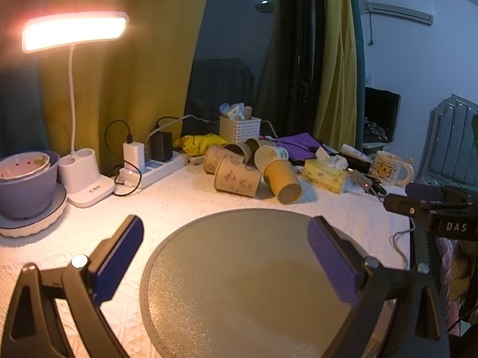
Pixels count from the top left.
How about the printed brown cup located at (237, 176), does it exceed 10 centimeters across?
No
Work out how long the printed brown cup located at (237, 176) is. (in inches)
3.4 inches
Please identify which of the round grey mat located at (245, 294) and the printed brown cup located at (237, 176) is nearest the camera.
The round grey mat
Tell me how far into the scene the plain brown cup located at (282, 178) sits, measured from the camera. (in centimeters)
39.1 centimeters
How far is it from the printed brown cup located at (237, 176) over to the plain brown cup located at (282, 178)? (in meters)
0.088 meters
